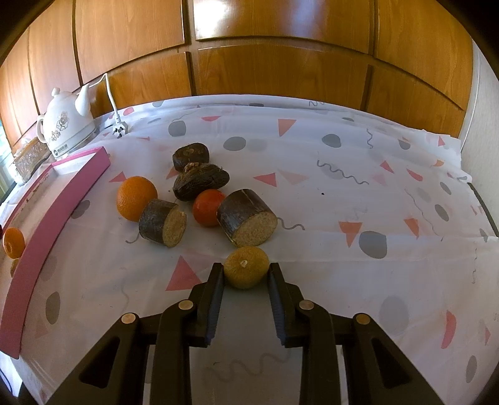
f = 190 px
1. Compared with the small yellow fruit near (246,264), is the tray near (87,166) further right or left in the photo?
left
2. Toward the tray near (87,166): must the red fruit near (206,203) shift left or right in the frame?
left
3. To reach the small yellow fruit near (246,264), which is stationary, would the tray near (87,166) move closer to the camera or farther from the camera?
closer
